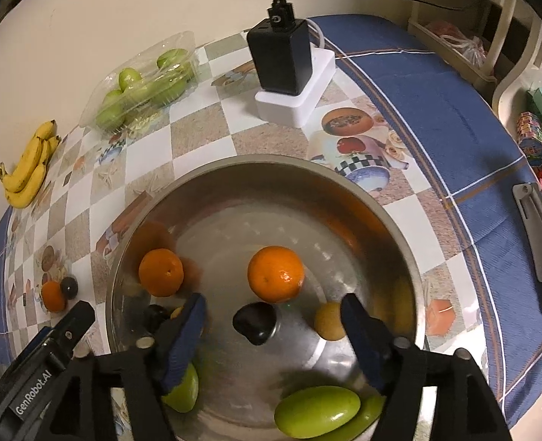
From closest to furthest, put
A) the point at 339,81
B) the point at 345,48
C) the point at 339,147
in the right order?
1. the point at 339,147
2. the point at 339,81
3. the point at 345,48

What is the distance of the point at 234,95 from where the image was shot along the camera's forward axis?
0.24m

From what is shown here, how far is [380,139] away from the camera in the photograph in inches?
7.52

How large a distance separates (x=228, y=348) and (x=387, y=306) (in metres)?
0.12

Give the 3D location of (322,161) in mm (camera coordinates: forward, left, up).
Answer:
(192, -44, 51)

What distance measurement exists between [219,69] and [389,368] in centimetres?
35.3

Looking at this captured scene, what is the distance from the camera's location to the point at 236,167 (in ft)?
0.55

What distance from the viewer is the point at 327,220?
0.17 m

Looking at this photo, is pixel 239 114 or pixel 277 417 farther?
pixel 239 114

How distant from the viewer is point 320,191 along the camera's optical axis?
160 mm

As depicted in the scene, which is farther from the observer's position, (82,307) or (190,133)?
(190,133)

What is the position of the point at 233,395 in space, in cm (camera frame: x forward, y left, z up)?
(13.9, 2.9, -13.4)

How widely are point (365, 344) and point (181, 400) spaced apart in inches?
5.38

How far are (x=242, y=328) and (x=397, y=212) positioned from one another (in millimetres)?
146

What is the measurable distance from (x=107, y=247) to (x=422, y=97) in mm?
395

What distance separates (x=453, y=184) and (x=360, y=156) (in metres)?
0.10

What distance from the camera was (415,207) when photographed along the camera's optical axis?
16.4cm

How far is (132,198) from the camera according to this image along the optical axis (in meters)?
0.22

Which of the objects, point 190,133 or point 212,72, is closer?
point 190,133

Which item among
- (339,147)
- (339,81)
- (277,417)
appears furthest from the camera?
(339,81)

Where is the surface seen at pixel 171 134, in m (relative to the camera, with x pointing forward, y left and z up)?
(0.237, 0.115, 0.101)

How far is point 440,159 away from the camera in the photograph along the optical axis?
174 mm

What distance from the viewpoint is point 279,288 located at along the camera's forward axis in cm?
13.5
